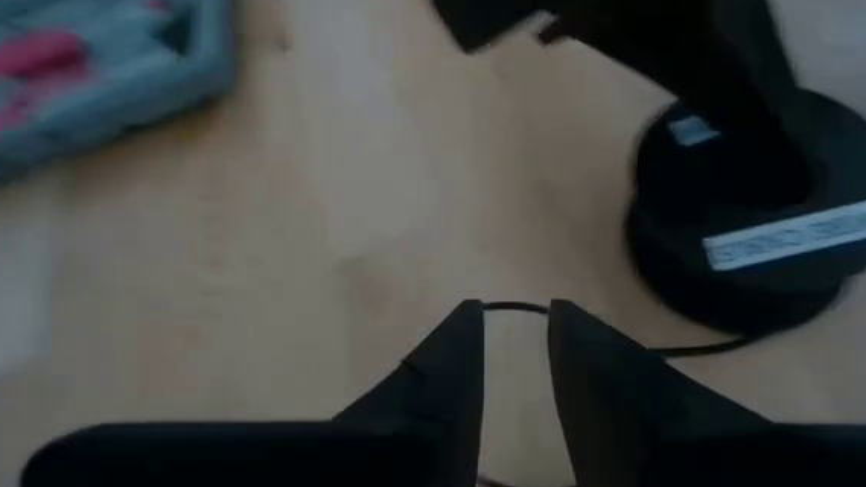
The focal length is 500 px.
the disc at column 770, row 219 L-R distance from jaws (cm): right: 6.8
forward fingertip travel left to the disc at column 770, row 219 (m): 0.027
